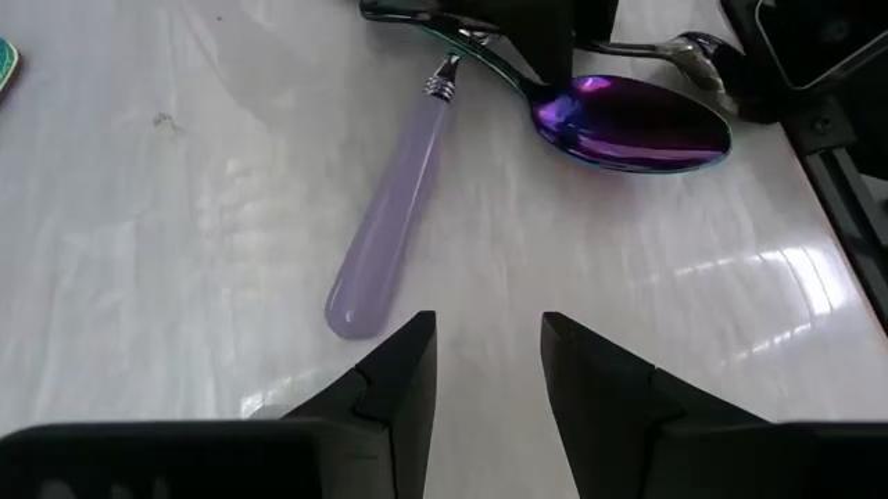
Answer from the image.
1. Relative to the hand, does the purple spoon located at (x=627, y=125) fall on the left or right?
For alignment with the purple spoon located at (x=627, y=125), the direction of travel is right.
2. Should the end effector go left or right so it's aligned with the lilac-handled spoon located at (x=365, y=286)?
Measured against the claw, the lilac-handled spoon located at (x=365, y=286) lies left.
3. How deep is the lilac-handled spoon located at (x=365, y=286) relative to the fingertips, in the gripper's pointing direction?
Looking down the gripper's axis, the fingertips are behind the lilac-handled spoon located at (x=365, y=286) by 3.9 centimeters.
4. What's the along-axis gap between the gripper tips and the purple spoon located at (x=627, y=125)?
The approach-axis offset between the TCP and the purple spoon located at (x=627, y=125) is 6.3 centimeters.
